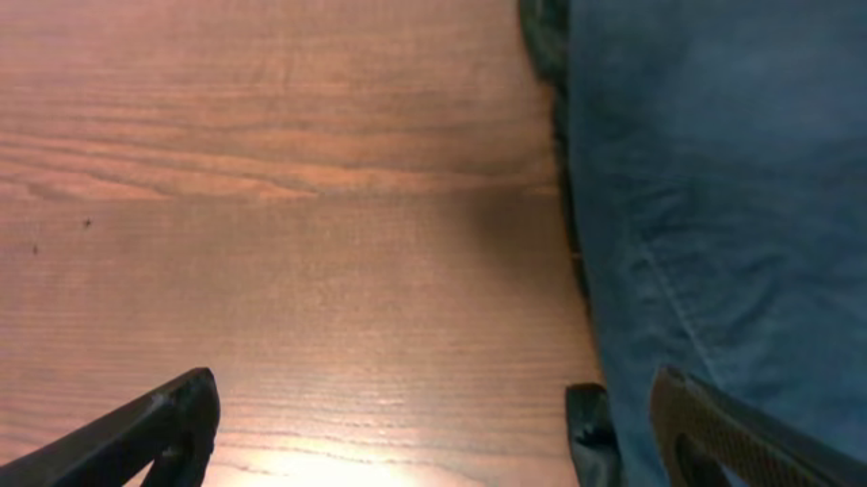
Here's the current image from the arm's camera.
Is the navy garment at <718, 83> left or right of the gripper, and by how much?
Right 18.5 cm.
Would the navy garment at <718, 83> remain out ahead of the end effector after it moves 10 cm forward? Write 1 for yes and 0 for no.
1
